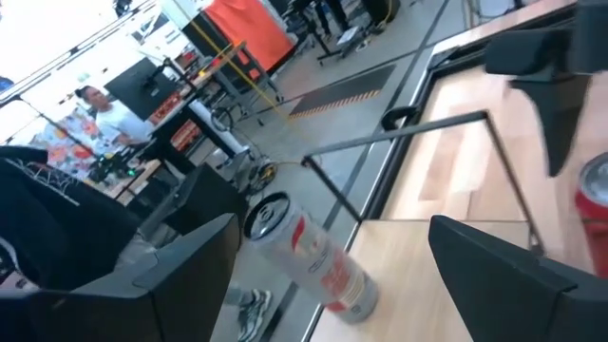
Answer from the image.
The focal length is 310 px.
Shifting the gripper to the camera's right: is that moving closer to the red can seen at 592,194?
yes

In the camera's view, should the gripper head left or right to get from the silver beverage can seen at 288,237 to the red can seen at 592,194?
right

